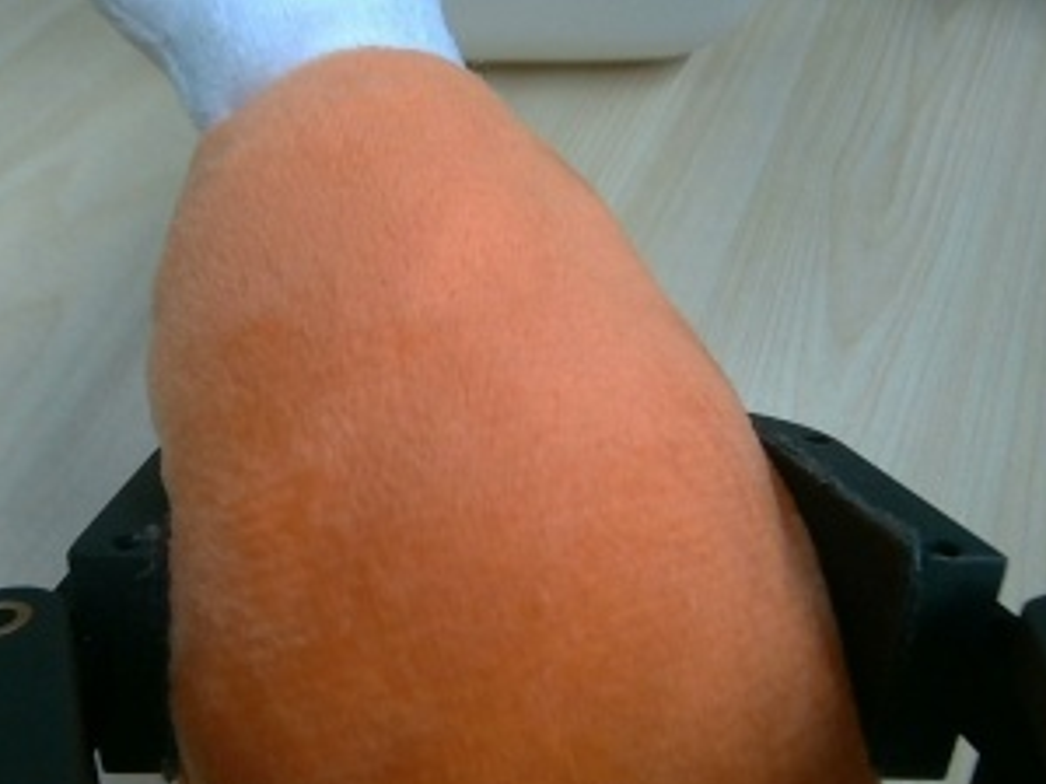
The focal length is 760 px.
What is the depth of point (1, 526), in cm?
14.6
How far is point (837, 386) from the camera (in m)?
0.195
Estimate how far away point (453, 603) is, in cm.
6.1
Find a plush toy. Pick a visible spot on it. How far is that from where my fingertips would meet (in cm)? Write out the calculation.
Where the fingertips would meet: pixel (491, 467), depth ≈ 11.4 cm
Plush toy: pixel (505, 645), depth ≈ 6.1 cm
Ahead = object depth - fingertip depth = 6.1 - 11.4 = -5.3 cm
Right of the fingertips ≈ -0.3 cm
Down from the fingertips ≈ 1.1 cm
Straight-line distance = sqrt(ahead^2 + right^2 + down^2) = sqrt((-5.3)^2 + (-0.3)^2 + 1.1^2) = 5.4 cm
